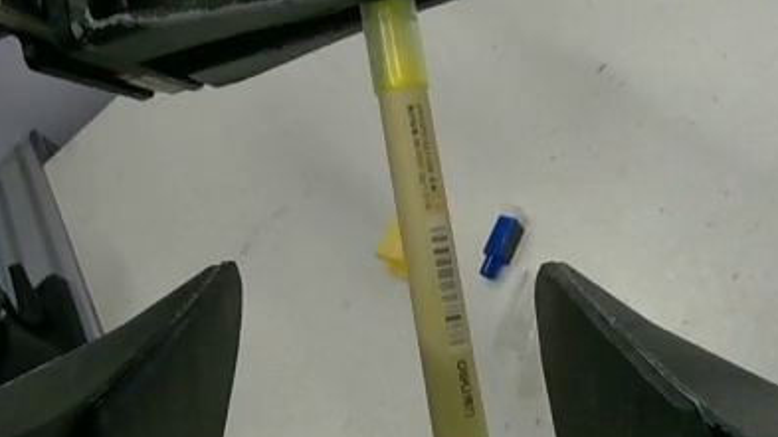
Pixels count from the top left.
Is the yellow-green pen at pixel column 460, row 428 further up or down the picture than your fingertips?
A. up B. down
B

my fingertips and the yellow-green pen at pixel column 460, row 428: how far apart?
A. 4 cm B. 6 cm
A

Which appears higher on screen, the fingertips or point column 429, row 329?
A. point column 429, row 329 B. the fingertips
B

